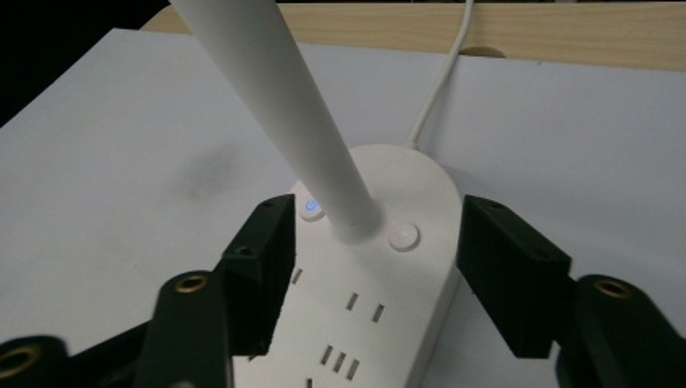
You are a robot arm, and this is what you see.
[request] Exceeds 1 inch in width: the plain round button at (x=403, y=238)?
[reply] Nope.
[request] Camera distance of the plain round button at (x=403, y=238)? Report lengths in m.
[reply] 0.159
